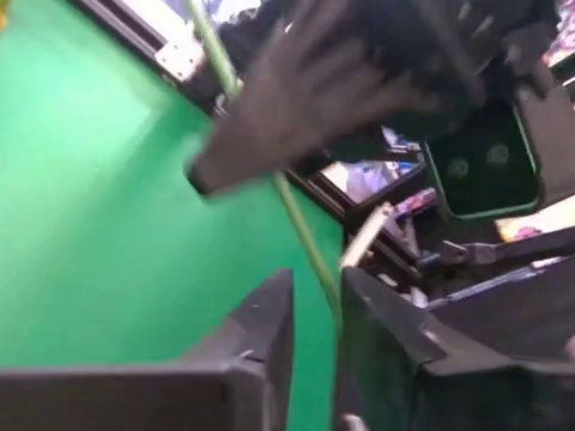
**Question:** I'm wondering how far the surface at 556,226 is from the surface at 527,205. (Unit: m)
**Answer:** Roughly 2.457m

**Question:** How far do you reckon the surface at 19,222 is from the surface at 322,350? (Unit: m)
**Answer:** Roughly 0.409m

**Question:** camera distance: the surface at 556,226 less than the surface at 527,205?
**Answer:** No

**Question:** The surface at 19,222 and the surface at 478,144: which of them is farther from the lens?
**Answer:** The surface at 19,222

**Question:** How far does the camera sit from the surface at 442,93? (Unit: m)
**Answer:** Roughly 0.119m

